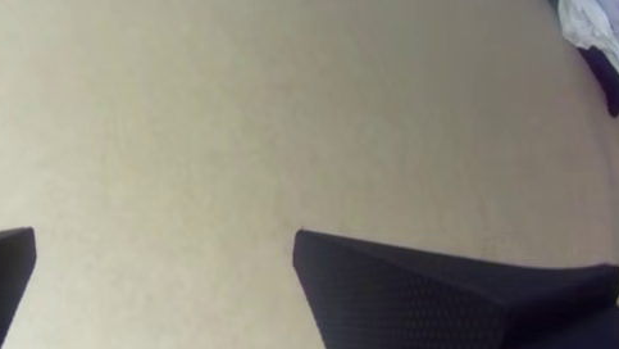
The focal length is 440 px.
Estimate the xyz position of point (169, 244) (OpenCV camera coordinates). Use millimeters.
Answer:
(-85, 44, 263)

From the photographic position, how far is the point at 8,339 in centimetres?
19.9

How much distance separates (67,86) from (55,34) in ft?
0.151

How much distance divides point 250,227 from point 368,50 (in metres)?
0.205

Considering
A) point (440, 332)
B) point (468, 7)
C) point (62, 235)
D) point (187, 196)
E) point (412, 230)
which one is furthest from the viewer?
point (468, 7)

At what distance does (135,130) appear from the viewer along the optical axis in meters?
0.274

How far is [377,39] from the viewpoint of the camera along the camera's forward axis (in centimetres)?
41.0

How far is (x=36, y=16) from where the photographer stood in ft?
0.862

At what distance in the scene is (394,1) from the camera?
0.446 meters

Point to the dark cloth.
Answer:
[608,82]

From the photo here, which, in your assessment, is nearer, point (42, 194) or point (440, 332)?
point (440, 332)

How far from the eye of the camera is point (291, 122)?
1.091 ft

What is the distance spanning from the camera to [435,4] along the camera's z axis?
0.484m

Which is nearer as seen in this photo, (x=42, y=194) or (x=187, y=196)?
(x=42, y=194)

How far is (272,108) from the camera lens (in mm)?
329

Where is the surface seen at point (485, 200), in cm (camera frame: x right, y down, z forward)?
(17.6, 2.8, 41.2)

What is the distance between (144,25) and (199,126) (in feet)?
0.302

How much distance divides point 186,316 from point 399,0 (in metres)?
0.378
